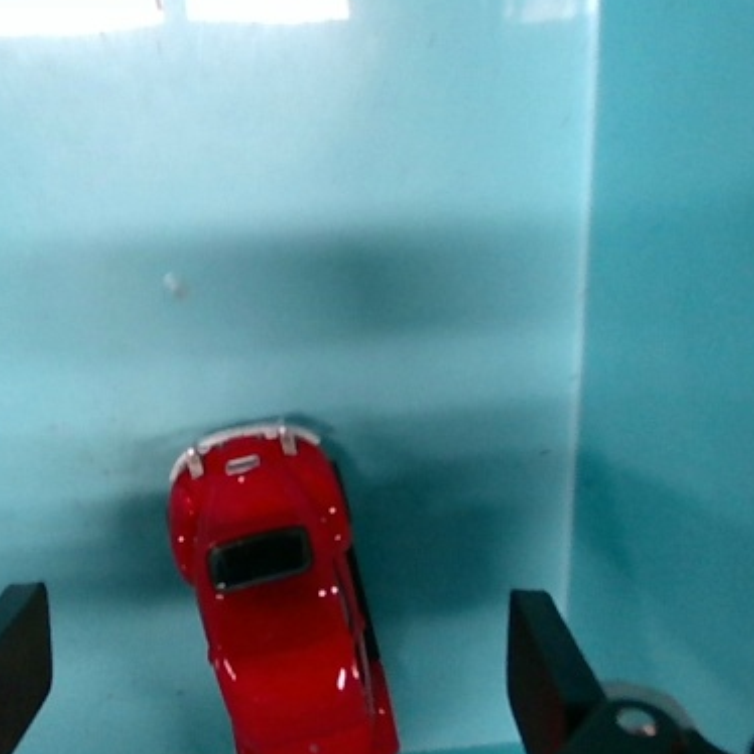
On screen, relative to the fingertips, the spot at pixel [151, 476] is higher.
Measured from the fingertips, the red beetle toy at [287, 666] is 3.5 cm away.
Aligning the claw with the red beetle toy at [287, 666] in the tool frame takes 0.1 cm to the left and 2.7 cm down.
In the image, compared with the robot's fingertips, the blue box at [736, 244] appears higher.
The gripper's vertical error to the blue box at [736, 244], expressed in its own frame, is 7.6 cm up.
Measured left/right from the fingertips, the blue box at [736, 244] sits 9.0 cm to the right.
